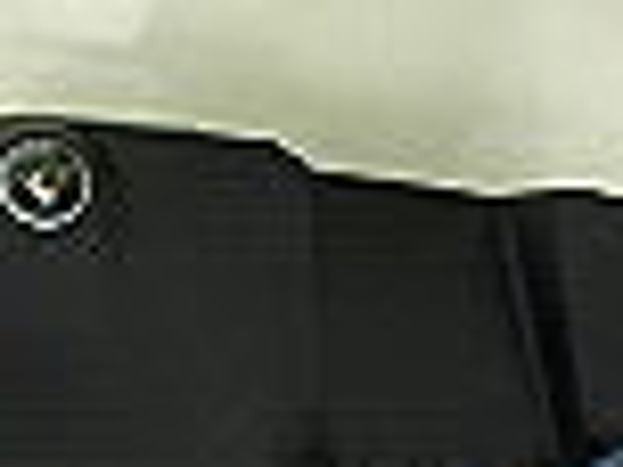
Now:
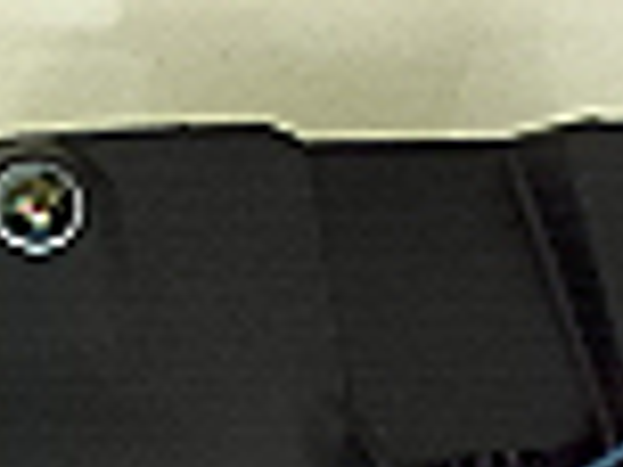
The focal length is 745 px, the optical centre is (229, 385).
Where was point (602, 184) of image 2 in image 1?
[582, 249]
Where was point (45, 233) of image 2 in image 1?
[51, 209]
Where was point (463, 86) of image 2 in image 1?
[461, 146]
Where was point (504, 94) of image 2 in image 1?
[499, 160]
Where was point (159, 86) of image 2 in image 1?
[174, 99]
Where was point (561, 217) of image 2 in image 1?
[541, 274]
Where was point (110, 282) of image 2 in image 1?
[106, 269]
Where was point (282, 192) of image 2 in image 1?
[284, 209]
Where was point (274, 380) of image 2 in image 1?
[252, 386]
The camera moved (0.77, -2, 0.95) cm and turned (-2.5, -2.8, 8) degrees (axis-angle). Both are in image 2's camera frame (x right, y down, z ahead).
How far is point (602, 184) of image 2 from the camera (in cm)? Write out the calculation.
In image 1: (582, 249)
Lens distortion: small
With the camera's turn undone = (582, 249) rotated by (2.5, 2.8, -8) degrees = (606, 159)
Parallax in y = 159 - 184 = -25 px
Pixels from centre = 159 - 385 = -226 px
Depth = (focal length * move down - pixels from centre * move ahead) / parallax = (745 * (-2) - (-226) * 0.95) / (-25) = (-1490 - (-214.7)) / (-25) = -1275.3 / (-25) = 51.0 cm
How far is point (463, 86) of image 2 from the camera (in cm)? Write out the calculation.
In image 1: (461, 146)
Lens distortion: small
With the camera's turn undone = (461, 146) rotated by (2.5, 2.8, -8) degrees = (466, 72)
Parallax in y = 72 - 86 = -14 px
Pixels from centre = 72 - 385 = -313 px
Depth = (focal length * move down - pixels from centre * move ahead) / parallax = (745 * (-2) - (-313) * 0.95) / (-14) = (-1490 - (-297.35)) / (-14) = -1192.65 / (-14) = 85.2 cm
